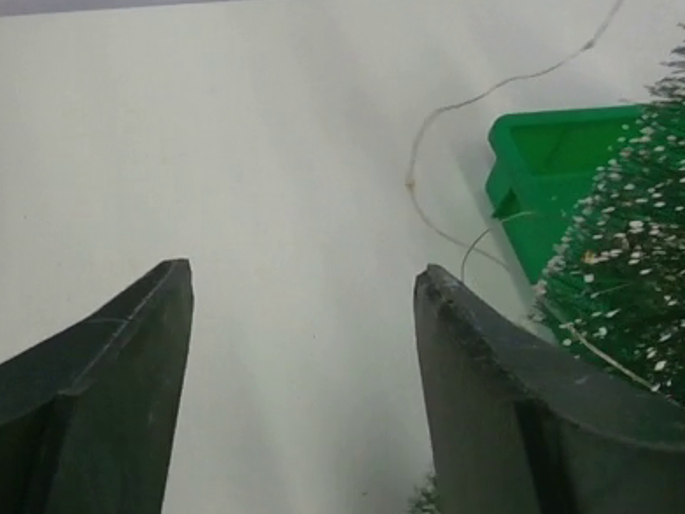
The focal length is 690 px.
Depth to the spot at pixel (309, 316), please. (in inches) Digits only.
16.8
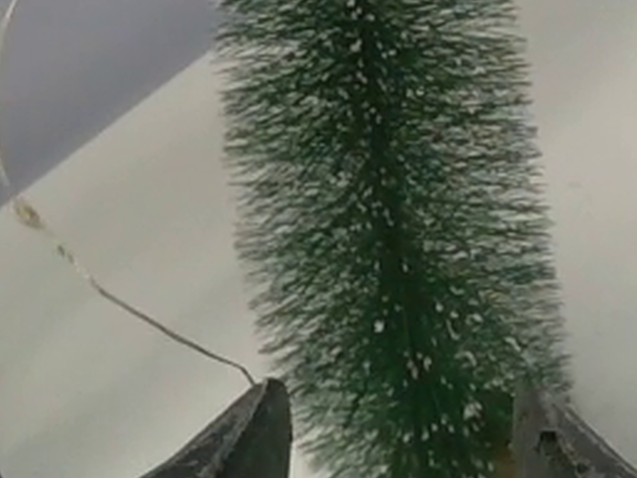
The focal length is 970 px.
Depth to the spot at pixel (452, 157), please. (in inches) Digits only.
12.7
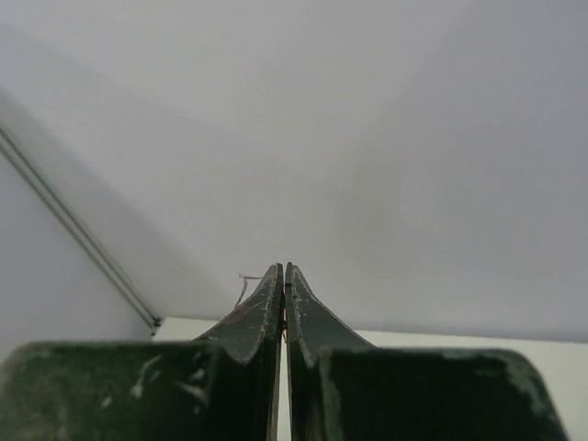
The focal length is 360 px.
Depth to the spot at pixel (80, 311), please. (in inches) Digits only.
34.3
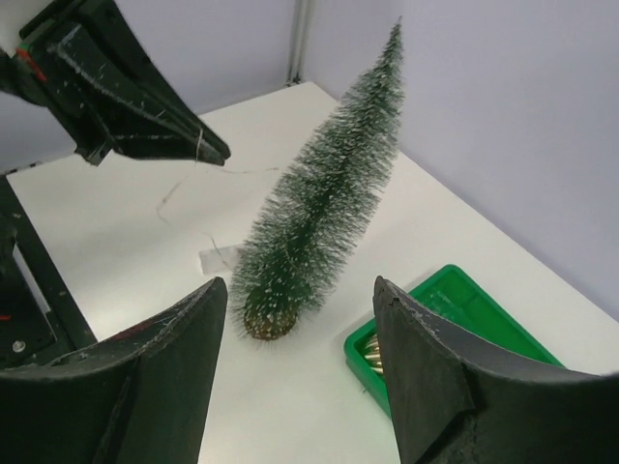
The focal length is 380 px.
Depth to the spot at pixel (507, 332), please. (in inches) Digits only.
22.3
